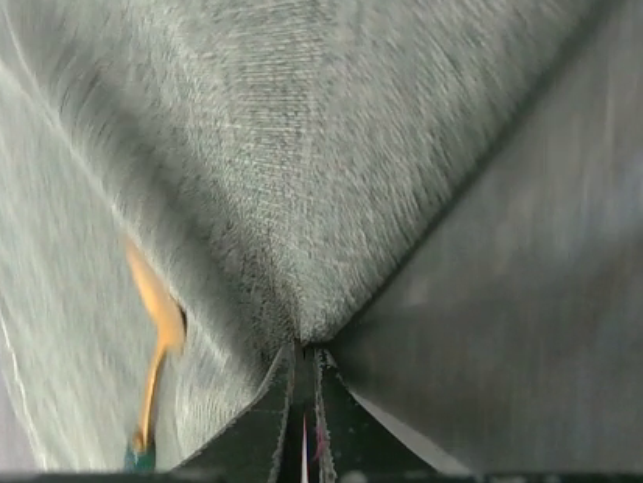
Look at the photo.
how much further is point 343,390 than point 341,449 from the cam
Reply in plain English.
Just about 27 millimeters.
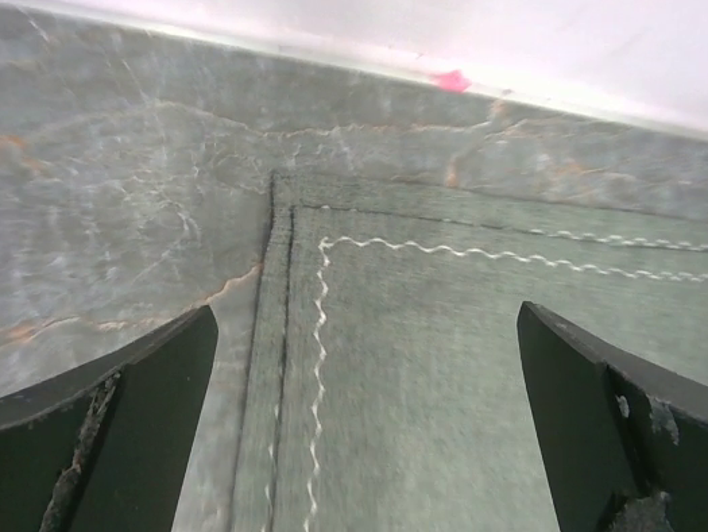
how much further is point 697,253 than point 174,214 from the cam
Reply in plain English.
Just about 100 millimeters.
